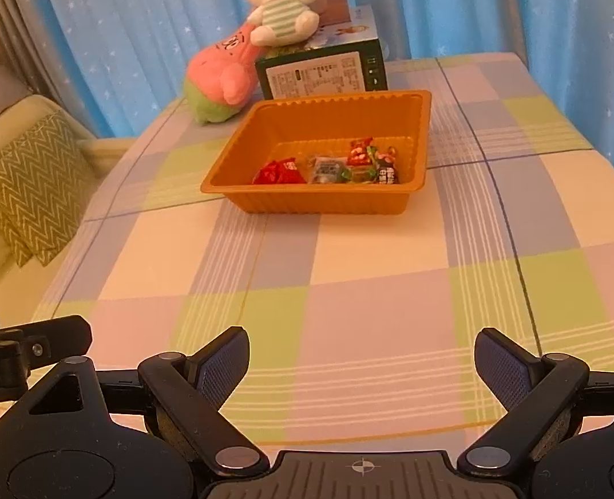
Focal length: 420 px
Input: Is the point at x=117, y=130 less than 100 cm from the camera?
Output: No.
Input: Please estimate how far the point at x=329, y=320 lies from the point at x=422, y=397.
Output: 12.3 cm.
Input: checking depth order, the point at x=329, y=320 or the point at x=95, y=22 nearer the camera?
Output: The point at x=329, y=320.
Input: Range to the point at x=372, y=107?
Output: 58.4 cm.
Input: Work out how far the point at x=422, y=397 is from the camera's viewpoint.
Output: 33.3 cm.
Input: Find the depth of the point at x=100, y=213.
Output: 67.5 cm.
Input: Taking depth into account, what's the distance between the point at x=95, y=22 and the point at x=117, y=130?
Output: 44.2 cm.
